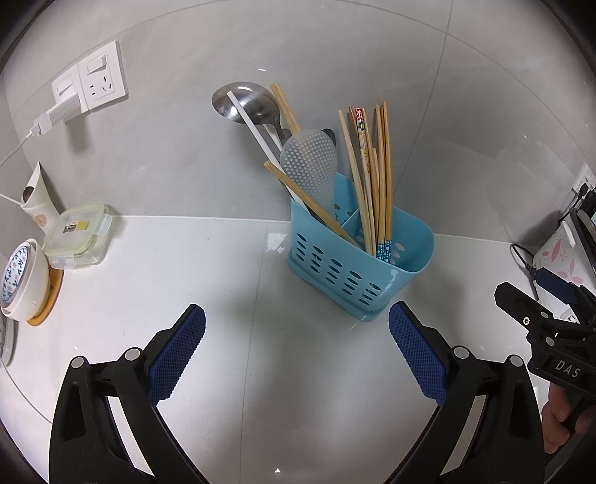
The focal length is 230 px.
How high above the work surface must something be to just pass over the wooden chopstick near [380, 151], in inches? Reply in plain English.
Its top is 8.3 inches up.

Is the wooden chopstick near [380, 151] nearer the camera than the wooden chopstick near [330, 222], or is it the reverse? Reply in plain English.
The wooden chopstick near [330, 222] is nearer.

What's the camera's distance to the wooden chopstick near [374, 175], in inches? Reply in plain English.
Approximately 9.2 inches.

